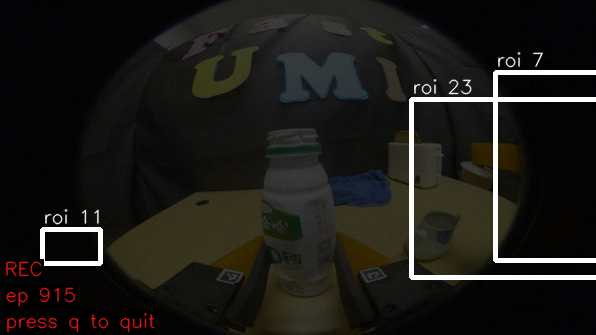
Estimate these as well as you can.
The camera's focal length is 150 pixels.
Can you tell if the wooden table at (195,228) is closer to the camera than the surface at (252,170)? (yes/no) Yes
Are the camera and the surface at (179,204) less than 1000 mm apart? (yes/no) Yes
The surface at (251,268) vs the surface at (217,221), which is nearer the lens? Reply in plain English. Looks like the surface at (251,268).
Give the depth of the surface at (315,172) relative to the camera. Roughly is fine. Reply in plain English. Maybe 93 mm.
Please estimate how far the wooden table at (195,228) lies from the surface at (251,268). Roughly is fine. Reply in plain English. About 337 mm apart.
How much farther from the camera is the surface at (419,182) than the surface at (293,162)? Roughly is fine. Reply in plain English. About 312 mm further away.
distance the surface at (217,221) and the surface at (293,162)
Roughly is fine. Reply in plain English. Estimated: 365 mm.
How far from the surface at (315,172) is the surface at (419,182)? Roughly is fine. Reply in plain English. That's roughly 527 mm.
